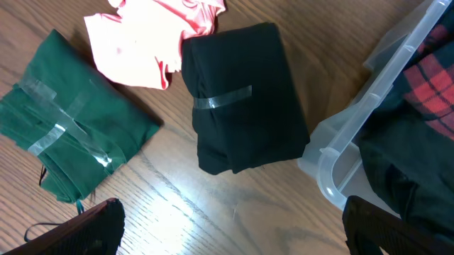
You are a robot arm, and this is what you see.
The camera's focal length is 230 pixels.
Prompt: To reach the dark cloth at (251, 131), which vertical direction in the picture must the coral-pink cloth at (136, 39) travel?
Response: down

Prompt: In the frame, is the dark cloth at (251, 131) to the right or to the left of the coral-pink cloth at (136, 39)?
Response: right

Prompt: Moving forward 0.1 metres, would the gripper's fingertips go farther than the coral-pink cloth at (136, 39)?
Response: No.

